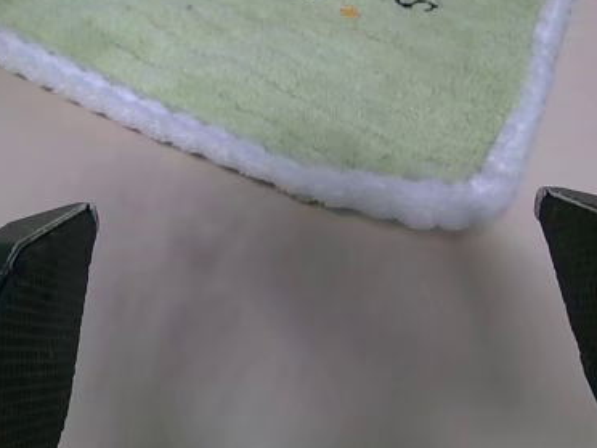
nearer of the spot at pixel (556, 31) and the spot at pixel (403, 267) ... the spot at pixel (403, 267)
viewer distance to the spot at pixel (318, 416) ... 0.134 m
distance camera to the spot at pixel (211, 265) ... 0.152 m
